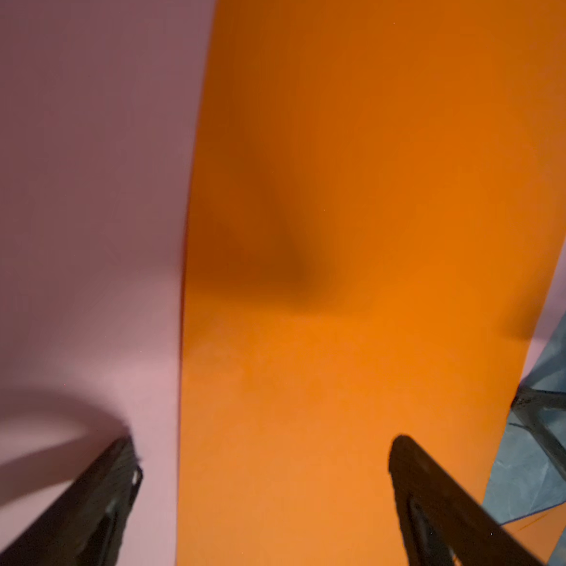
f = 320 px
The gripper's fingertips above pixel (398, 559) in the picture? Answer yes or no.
Yes.

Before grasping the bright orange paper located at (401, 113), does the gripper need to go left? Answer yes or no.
No

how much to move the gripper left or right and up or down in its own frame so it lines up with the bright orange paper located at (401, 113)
Right by 4.5 centimeters and up by 8.4 centimeters.

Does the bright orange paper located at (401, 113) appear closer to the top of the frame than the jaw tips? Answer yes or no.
Yes.

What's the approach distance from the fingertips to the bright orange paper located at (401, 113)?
Approximately 5.5 centimeters.

